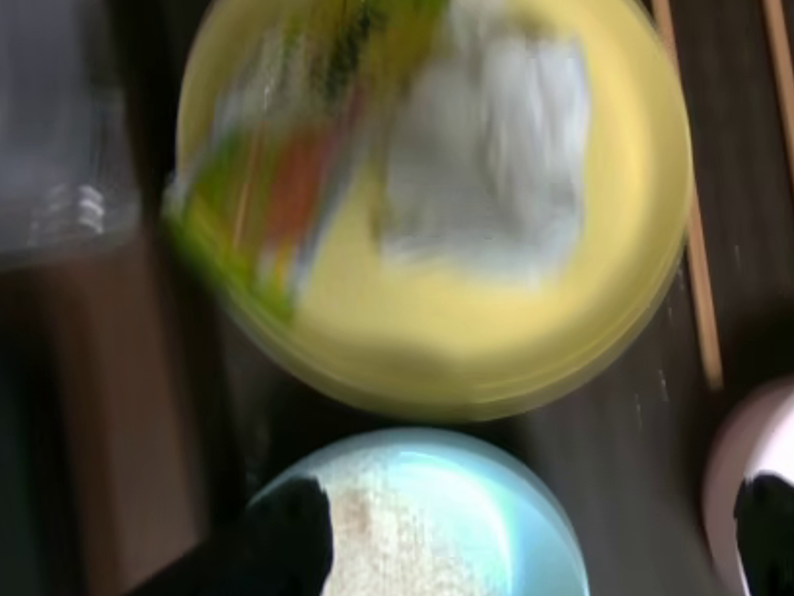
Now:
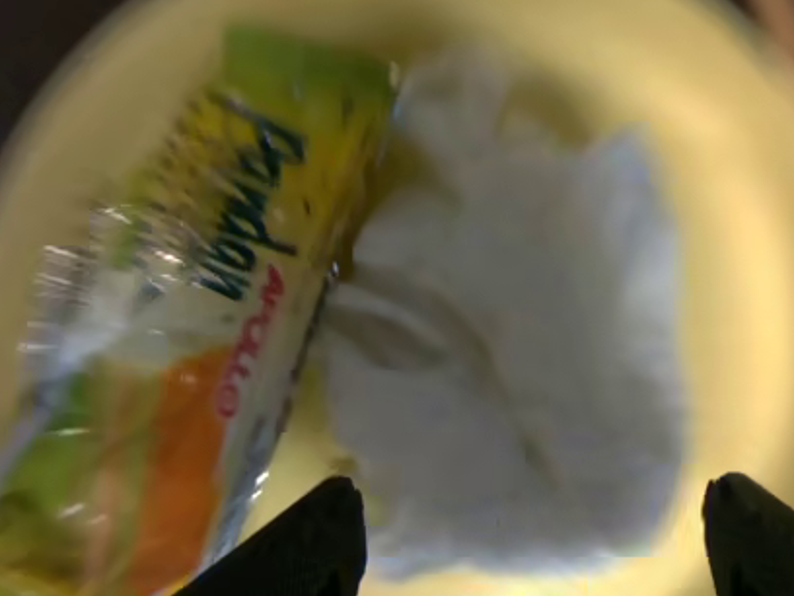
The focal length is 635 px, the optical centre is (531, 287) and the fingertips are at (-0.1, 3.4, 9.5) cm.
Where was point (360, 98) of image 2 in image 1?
[423, 1]
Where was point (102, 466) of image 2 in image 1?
[250, 185]
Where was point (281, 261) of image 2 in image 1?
[364, 85]
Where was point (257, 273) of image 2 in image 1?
[348, 88]
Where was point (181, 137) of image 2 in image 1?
[318, 5]
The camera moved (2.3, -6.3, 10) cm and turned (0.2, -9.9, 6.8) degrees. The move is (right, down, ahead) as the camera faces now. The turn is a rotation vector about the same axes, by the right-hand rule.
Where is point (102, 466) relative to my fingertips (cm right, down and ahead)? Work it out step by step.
Match in image 1: (250, 185)
Lens distortion: small
Corrected for the turn = (250, 185) rotated by (-0.2, 9.9, -6.8) degrees = (364, 219)
Shift in x = 364 − 102 = 262 px
Pixels from centre = 364 − 531 = -167 px
Depth = (focal length × move right − pixels from centre × move ahead) ÷ shift = (635 × 2.3 − (-167) × 10) ÷ 262 = (1460.5 − (-1670)) ÷ 262 = 3130.5 ÷ 262 = 11.9 cm
Right of the camera ≈ -8.2 cm
Down from the camera ≈ 3.4 cm
From the fingertips = (right, down, depth) − fingertips = (-8.2, 3.4, 11.9) − (-0.1, 3.4, 9.5) = (-8.1, 0.0, 2.4) cm
Would closing now pinch that exact spot? no
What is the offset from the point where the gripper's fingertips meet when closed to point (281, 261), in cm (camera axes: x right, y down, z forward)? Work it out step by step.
Match in image 1: (364, 85)
Lens distortion: small
Corrected for the turn = (364, 85) rotated by (-0.2, 9.9, -6.8) degrees = (456, 108)
Shift in x = 456 − 281 = 175 px
Pixels from centre = 456 − 531 = -75 px
Depth = (focal length × move right − pixels from centre × move ahead) ÷ shift = (635 × 2.3 − (-75) × 10) ÷ 175 = (1460.5 − (-750)) ÷ 175 = 2210.5 ÷ 175 = 12.6 cm
Right of the camera = (x − centre x) × depth ÷ focal length = (281 − 531) × 12.6 ÷ 635 = -5.0 cm
Down from the camera = (y − centre y) × depth ÷ focal length = (261 − 287) × 12.6 ÷ 635 = -0.5 cm
From the fingertips = (right, down, depth) − fingertips = (-5.0, -0.5, 12.6) − (-0.1, 3.4, 9.5) = (-4.9, -3.9, 3.1) cm
Would closing now pinch that exact spot? no
